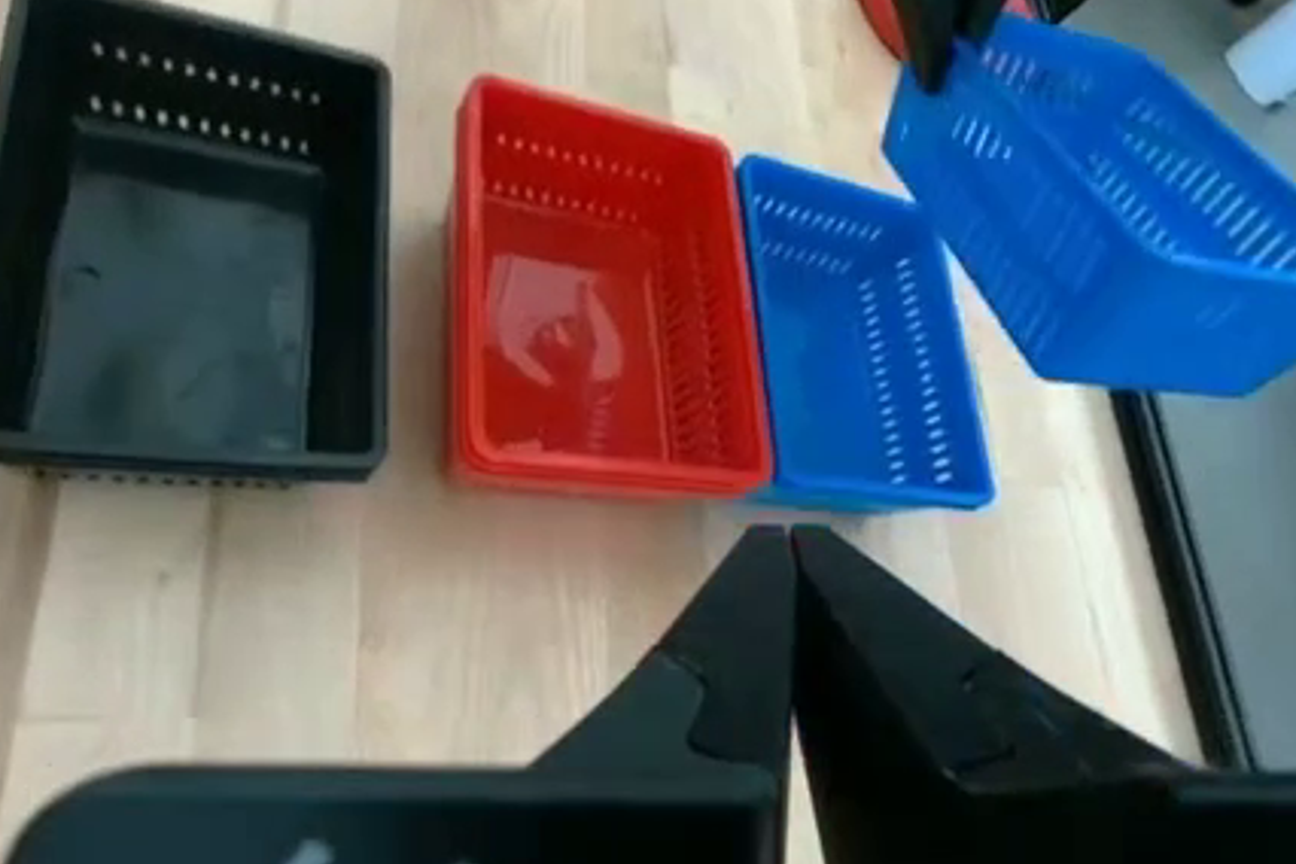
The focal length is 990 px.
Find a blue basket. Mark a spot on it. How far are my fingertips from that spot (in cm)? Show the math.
Where the fingertips would meet: at (786, 561), depth ≈ 10.9 cm
Blue basket: at (1166, 272), depth ≈ 25.6 cm
Forward = object depth - fingertip depth = 25.6 - 10.9 = 14.7 cm
Right of the fingertips ≈ 11.3 cm
Down from the fingertips ≈ -5.0 cm
Total distance = sqrt(forward^2 + right^2 + down^2) = sqrt(14.7^2 + 11.3^2 + (-5.0)^2) = 19.2 cm
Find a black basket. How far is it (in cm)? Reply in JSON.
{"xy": [168, 308], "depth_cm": 33.4}
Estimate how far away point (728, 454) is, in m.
0.370
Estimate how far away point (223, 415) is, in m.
0.330
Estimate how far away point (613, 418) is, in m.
0.405
